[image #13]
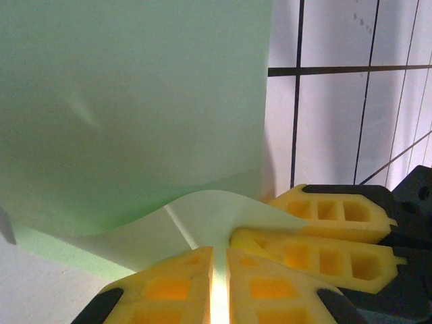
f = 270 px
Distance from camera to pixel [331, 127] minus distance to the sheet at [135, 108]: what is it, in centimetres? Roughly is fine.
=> 9
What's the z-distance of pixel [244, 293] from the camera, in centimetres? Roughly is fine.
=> 6
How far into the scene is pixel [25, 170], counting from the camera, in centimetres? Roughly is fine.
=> 7
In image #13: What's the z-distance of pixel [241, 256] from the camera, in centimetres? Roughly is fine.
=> 8
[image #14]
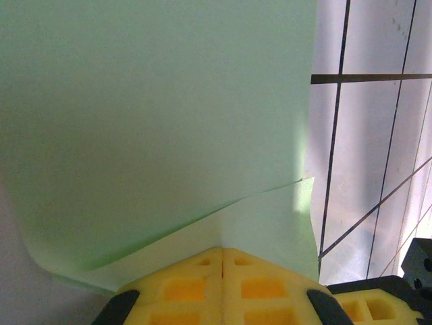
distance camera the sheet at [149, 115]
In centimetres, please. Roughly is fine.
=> 7
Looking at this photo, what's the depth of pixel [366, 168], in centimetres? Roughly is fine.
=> 18
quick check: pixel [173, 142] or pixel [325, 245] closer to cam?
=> pixel [173, 142]
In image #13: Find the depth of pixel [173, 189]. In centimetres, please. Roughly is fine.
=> 10
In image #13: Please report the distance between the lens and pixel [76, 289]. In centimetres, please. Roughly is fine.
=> 8
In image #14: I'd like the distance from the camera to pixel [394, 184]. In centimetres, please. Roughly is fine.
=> 24
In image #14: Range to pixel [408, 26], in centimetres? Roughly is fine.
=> 18
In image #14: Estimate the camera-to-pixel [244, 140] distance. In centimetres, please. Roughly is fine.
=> 9
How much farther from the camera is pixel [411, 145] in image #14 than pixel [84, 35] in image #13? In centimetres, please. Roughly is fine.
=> 19
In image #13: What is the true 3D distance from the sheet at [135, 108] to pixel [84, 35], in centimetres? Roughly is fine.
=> 2
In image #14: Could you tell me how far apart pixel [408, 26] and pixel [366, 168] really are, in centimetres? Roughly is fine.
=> 10
